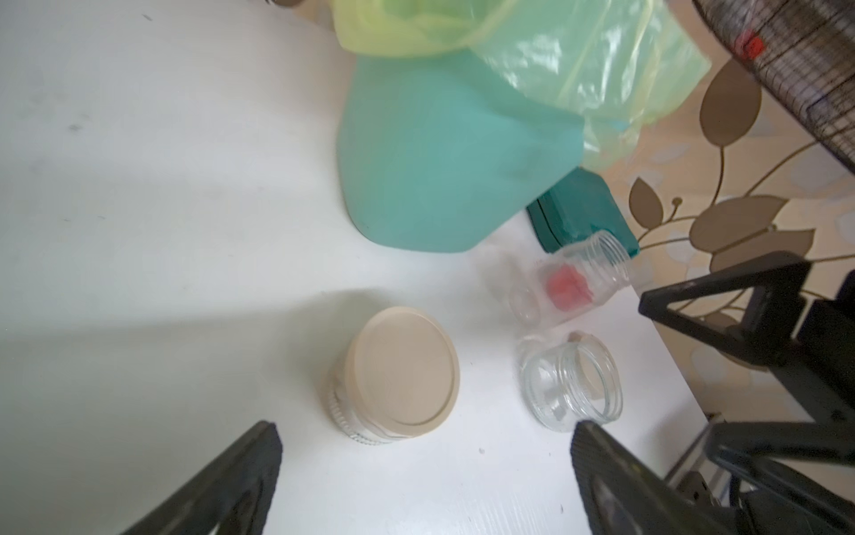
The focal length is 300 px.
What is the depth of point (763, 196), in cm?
51.9
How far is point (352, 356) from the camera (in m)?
0.187
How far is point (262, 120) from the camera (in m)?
0.320
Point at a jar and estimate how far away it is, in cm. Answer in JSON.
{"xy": [571, 381], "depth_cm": 30.5}
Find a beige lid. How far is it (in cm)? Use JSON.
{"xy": [402, 368], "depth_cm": 19.6}
